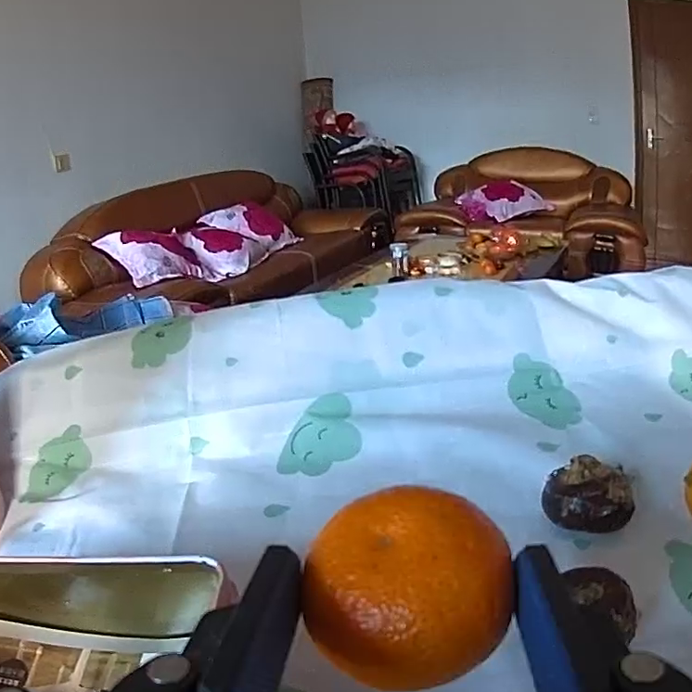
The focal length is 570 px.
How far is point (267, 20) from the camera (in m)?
3.482
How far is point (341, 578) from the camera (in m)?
0.108
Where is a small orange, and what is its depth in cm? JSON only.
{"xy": [409, 579], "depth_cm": 10.6}
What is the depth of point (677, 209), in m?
3.721
